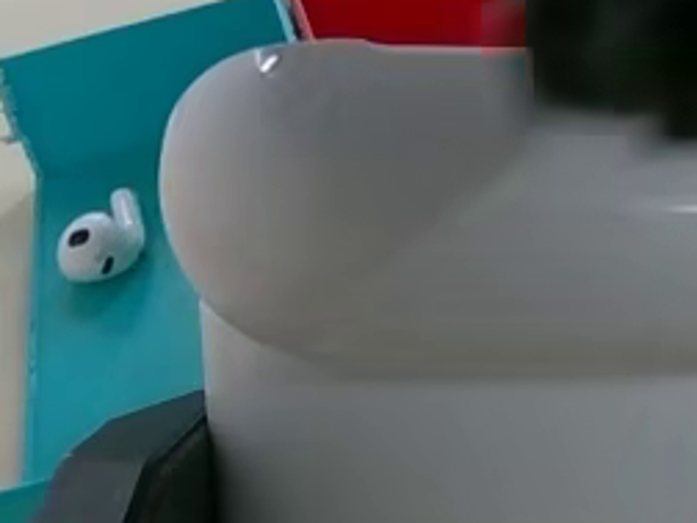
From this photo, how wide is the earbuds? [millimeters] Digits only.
24

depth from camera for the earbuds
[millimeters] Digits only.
264

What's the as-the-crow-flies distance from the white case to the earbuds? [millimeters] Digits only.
209

